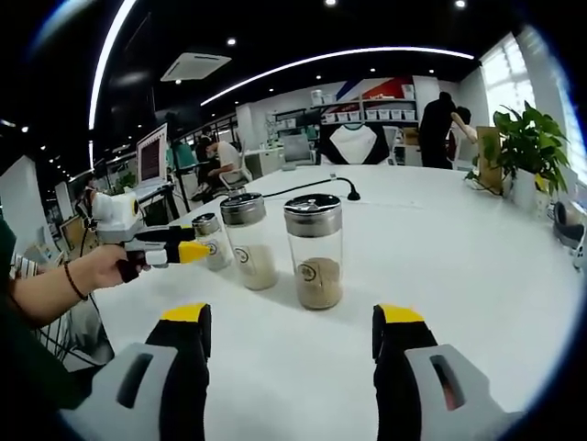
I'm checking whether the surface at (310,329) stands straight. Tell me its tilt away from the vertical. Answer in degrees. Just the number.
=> 90
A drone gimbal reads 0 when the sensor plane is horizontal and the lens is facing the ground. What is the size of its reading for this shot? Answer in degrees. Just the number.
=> 66
